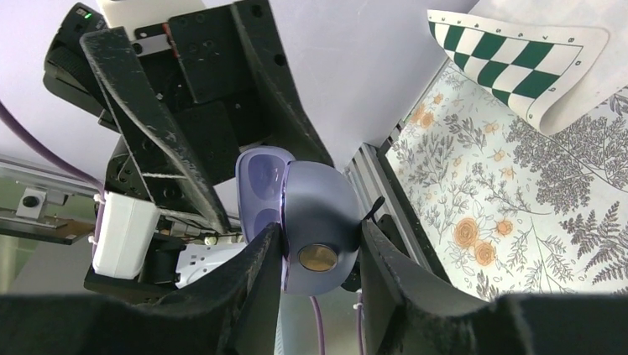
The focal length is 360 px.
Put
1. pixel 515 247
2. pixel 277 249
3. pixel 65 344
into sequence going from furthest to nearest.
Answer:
pixel 515 247
pixel 277 249
pixel 65 344

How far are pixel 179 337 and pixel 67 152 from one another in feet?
2.645

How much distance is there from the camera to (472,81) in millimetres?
533

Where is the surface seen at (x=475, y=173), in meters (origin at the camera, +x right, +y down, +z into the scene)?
(0.215, -0.005, 0.476)

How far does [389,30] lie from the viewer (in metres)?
0.647

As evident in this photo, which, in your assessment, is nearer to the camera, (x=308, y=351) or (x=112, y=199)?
(x=112, y=199)

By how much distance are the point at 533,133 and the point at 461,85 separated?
16.9cm

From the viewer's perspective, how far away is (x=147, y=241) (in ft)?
1.401

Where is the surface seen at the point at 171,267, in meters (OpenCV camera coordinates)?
(-0.197, 0.125, 0.505)

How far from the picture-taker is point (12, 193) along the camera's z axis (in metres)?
0.726

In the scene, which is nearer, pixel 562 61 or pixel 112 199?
pixel 112 199

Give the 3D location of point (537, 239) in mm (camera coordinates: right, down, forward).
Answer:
(235, 65, 372)

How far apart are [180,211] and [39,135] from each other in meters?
0.650

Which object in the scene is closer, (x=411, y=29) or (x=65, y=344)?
(x=65, y=344)

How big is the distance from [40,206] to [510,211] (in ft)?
2.655

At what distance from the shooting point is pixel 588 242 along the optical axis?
32.6cm

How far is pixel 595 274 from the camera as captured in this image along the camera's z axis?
1.030 feet

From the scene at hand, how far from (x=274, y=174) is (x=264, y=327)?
2.48 inches

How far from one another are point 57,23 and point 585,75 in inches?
28.17

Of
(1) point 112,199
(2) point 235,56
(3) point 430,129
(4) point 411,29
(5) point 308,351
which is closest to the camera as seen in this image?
(2) point 235,56

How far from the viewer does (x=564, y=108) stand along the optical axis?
1.260 ft

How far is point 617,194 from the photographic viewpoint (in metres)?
0.317

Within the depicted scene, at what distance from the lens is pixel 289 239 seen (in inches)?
5.29
